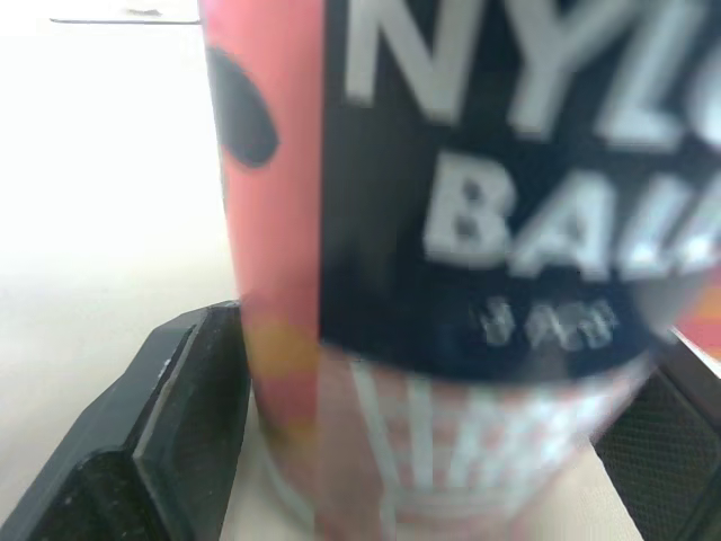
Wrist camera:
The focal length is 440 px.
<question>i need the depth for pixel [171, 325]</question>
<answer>0.071 m.</answer>
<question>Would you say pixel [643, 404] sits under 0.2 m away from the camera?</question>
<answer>Yes.</answer>
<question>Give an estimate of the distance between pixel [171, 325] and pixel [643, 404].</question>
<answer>0.076 m.</answer>
